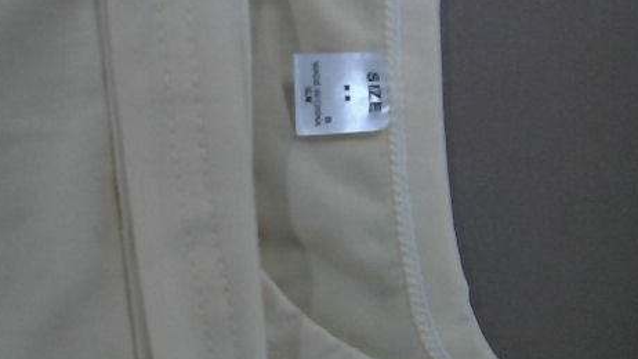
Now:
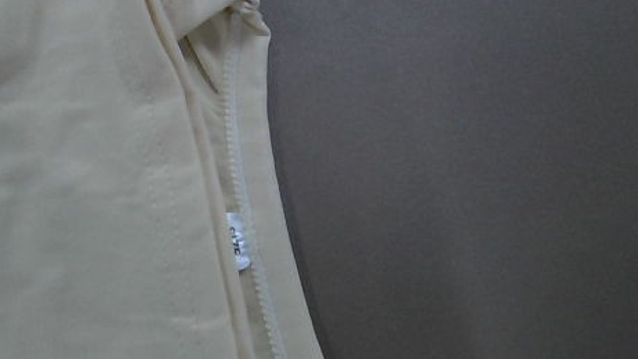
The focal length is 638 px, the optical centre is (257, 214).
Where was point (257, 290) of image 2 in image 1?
[392, 161]
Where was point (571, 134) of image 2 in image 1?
out of view
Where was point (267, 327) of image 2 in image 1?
[397, 210]
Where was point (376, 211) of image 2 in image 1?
[547, 89]
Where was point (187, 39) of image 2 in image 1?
out of view
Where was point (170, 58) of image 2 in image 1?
out of view
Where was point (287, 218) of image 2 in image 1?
[441, 76]
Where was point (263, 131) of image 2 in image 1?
out of view
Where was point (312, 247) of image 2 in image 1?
[465, 119]
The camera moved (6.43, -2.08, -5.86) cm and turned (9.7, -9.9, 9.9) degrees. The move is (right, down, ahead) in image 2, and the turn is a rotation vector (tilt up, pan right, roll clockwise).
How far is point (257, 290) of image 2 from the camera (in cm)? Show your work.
Same point in image 1: (392, 161)
Lens distortion: small
With the camera's turn undone = (392, 161) rotated by (-9.7, 9.9, -9.9) degrees = (509, 236)
Disparity in x = 509 − 257 = 252 px
Pixels from centre = 509 − 257 = 252 px
Depth = (focal length × move right − pixels from centre × move ahead) / disparity = (638 × 6.43 − 252 × (-5.86)) / 252 = (4102.34 − (-1476.72)) / 252 = 5579.06 / 252 = 22.1 cm
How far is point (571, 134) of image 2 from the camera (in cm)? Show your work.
Same point in image 1: out of view, so can't triangulate
Depth by eye ≈ 22.7 cm
